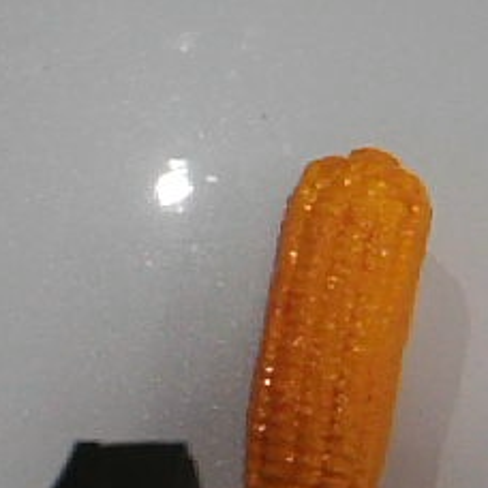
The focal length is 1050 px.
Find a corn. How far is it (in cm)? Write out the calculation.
Location: (356, 227)
Opposite edges: (257, 365), (394, 391)
Apparent span = √((394 - 257)² + (391 - 365)²) = 139 px
True span ≈ 4.0 cm
Depth = focal length · true span / apparent span = 1050 · 4.0 / 139 = 30.2 cm
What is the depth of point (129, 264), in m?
0.361
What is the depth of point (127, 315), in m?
0.352
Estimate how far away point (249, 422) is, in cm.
28.9
